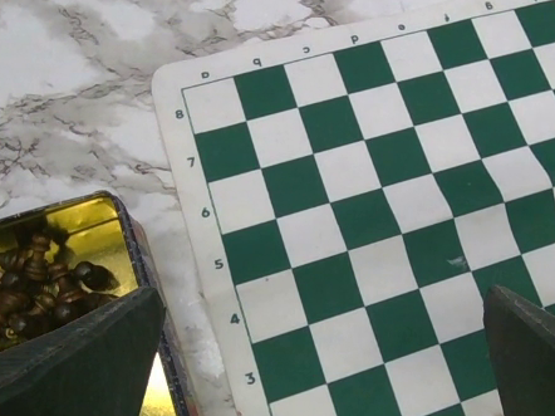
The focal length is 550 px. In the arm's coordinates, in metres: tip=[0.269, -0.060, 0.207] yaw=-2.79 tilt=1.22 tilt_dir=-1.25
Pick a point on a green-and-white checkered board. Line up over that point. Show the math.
Green-and-white checkered board: pixel (418, 160)
Spot straight below the gripper: (310, 368)
Offset right in the image ≈ 0.073 m
Offset up in the image ≈ 0.140 m
Image right, in the arm's axes = (cos(yaw), sin(yaw)) = (cos(-2.79), sin(-2.79)) = (-0.939, -0.344)
Image up, in the arm's axes = (-sin(yaw), cos(yaw)) = (0.344, -0.939)
Move = offset right × image right + offset up × image up = 0.073 × (-0.939, -0.344) + 0.140 × (0.344, -0.939) = (-0.020, -0.157) m
Goal = tip + move = (0.269, -0.060) + (-0.020, -0.157) = (0.249, -0.217) m
Length of the move = √((-0.020)² + (-0.157)²) = 0.158 m
Already lined up (within 0.02 m)? 0.158 ≥ 0.02, so no
